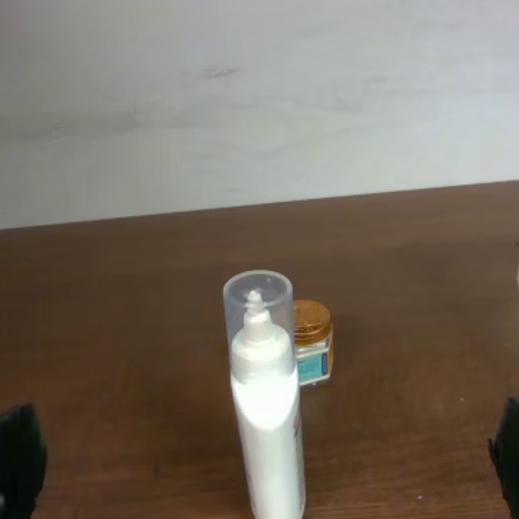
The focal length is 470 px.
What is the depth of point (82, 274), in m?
0.507
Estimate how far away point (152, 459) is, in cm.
29.4
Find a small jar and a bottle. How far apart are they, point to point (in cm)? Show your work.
Small jar: pixel (312, 315), depth ≈ 31.8 cm
Bottle: pixel (258, 290), depth ≈ 19.2 cm
Offset in the image plane ≈ 4.0 cm
Depth offset = 31.8 - 19.2 = 12.6 cm
Total distance = √(offset in the image plane² + depth offset²) = √(4.0² + 12.6²) = 13.2 cm
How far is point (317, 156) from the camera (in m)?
0.606
